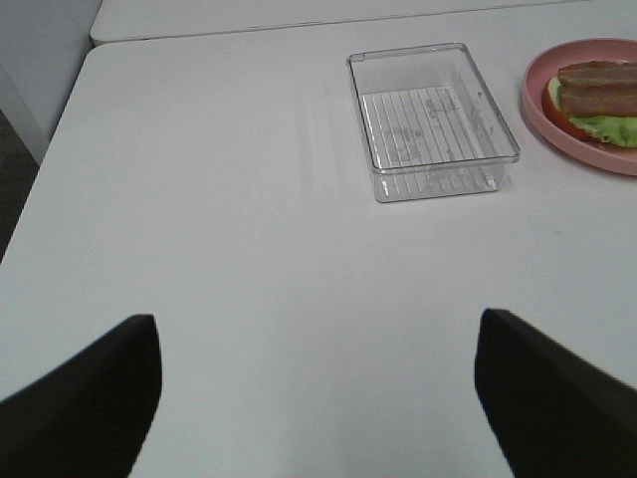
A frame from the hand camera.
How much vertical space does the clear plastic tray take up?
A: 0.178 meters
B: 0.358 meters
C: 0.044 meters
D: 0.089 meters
C: 0.044 meters
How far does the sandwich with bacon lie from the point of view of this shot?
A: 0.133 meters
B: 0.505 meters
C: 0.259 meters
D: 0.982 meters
B: 0.505 meters
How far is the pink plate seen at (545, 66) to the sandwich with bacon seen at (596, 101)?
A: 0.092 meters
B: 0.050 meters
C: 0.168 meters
A: 0.092 meters
